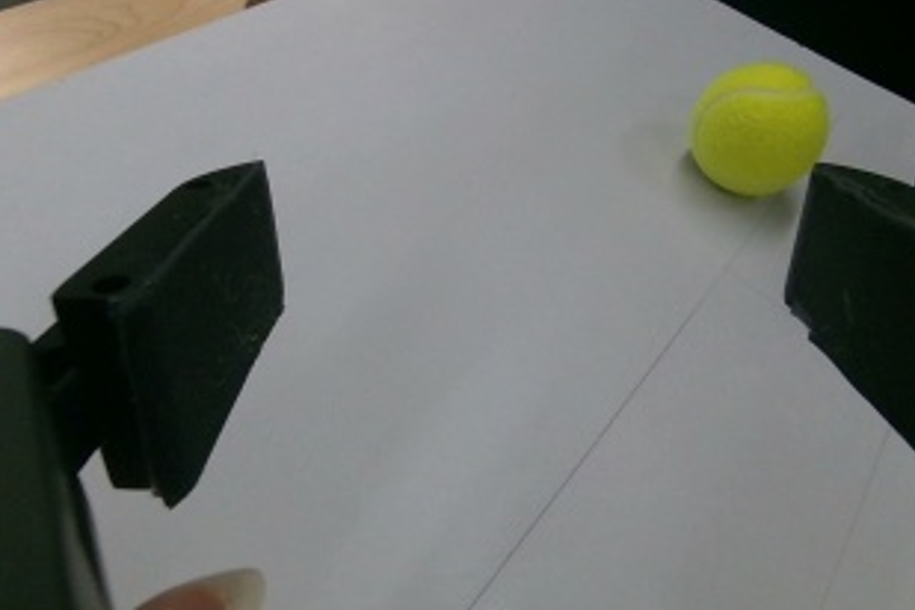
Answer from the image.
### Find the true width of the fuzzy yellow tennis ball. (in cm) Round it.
Roughly 6 centimetres.

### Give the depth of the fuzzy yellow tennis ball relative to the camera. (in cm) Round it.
The depth is 30 centimetres.

